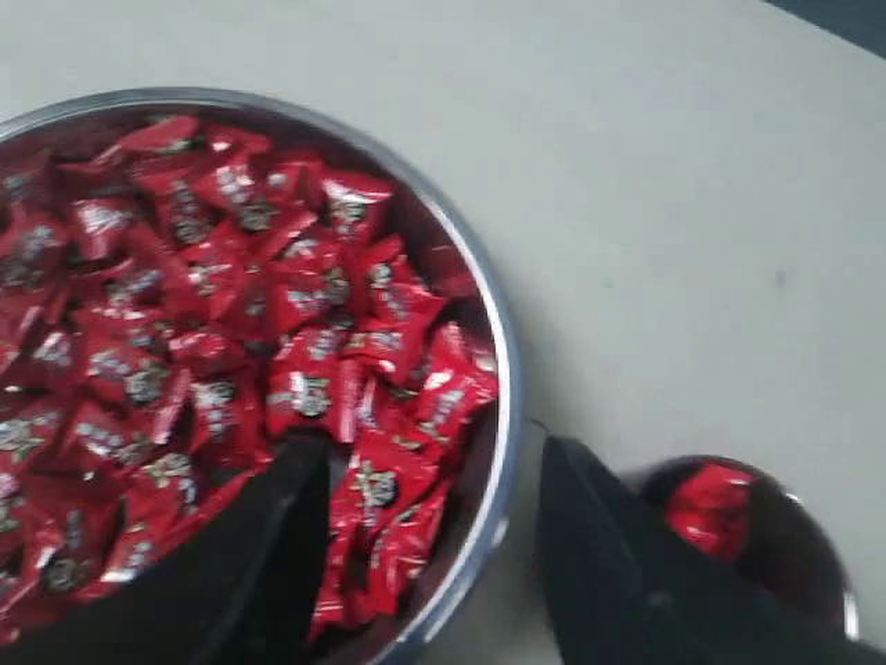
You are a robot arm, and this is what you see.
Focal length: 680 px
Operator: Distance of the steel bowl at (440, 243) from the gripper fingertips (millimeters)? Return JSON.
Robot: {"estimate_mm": 154}
